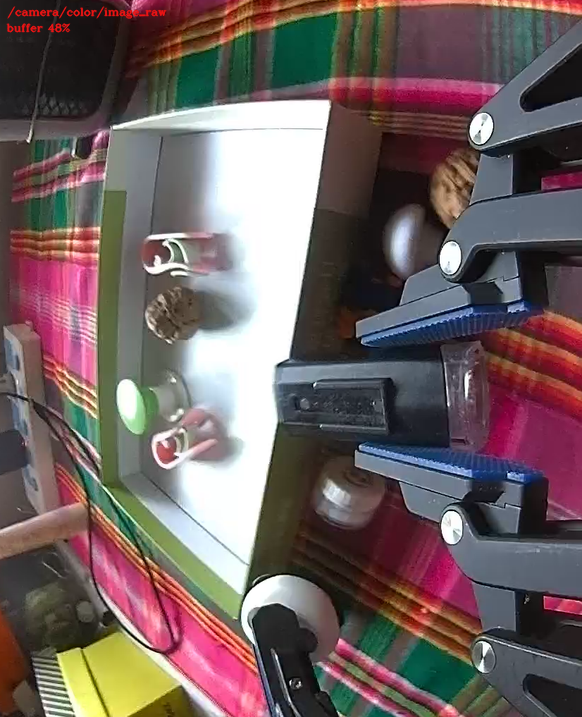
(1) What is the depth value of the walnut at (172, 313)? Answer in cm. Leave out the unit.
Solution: 20.7
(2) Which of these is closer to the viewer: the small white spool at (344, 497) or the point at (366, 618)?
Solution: small white spool at (344, 497)
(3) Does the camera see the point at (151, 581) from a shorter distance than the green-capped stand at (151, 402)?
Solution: nope
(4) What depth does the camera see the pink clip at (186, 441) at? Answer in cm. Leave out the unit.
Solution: 23.4
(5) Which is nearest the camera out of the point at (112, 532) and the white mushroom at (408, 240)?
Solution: white mushroom at (408, 240)
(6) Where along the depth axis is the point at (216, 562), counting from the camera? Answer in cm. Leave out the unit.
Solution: 23.7
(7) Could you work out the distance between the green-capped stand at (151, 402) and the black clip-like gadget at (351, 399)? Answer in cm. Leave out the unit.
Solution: 15.2
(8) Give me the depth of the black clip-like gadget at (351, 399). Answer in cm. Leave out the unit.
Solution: 11.8
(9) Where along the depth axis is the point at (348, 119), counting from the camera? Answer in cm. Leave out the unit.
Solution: 13.1
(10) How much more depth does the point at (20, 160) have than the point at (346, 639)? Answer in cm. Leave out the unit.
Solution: 20.6
